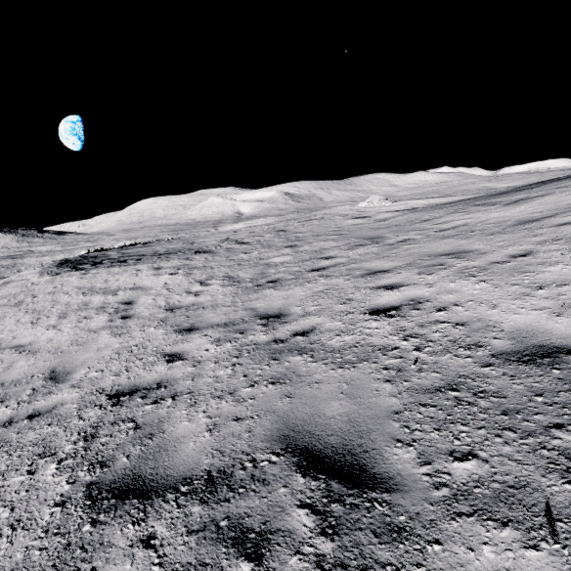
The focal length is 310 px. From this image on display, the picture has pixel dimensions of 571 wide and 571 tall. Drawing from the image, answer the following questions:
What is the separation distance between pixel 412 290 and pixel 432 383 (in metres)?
2.64

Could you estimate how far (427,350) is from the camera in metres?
3.72

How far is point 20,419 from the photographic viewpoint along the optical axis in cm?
476

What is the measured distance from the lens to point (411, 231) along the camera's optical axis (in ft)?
34.0

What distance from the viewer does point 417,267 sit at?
653 cm

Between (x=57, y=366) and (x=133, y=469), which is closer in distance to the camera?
(x=133, y=469)

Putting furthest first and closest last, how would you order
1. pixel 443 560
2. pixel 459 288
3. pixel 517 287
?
pixel 459 288 → pixel 517 287 → pixel 443 560

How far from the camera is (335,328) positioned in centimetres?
497

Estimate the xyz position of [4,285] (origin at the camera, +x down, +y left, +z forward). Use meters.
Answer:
(0.03, 14.83, 16.97)

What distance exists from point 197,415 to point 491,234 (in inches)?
297

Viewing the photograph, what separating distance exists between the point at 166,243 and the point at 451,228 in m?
24.8

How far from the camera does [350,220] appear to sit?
1686cm

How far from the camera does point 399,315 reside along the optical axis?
4744mm

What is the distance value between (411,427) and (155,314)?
741cm

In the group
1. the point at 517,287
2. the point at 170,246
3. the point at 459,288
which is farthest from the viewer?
the point at 170,246

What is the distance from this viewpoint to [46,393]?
17.8 ft

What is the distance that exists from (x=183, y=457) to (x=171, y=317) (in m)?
5.37

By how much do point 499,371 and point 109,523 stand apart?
3.59 metres

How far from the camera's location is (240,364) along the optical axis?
15.1ft

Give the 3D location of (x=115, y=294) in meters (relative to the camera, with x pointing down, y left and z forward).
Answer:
(0.32, 5.83, 10.95)

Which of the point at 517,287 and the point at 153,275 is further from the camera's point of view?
the point at 153,275

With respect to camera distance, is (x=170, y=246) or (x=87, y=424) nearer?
(x=87, y=424)

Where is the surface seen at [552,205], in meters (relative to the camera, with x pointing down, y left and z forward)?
(-2.10, -7.08, 8.06)
